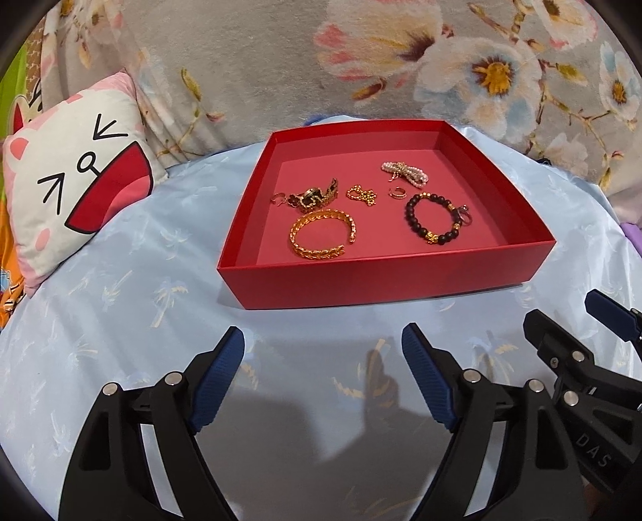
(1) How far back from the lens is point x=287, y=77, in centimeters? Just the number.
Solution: 29.4
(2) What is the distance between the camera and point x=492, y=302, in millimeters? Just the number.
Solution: 157
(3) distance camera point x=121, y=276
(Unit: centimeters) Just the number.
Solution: 21.1
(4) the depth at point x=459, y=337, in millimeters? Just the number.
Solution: 142
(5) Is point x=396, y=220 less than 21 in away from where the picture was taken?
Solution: Yes
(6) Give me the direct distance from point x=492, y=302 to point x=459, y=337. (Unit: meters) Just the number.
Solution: 0.047
